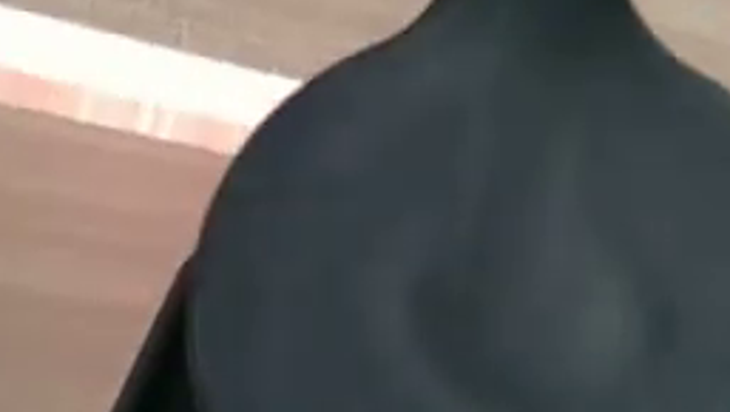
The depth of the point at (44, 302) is five hundred two millimetres.
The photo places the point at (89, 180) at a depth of five hundred fifty millimetres.
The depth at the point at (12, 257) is five hundred nine millimetres.
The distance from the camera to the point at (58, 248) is five hundred twenty-one millimetres.
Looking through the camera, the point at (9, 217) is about five hundred twenty millimetres away.
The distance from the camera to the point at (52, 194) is five hundred thirty-seven millimetres.
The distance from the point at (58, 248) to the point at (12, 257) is twenty-six millimetres.
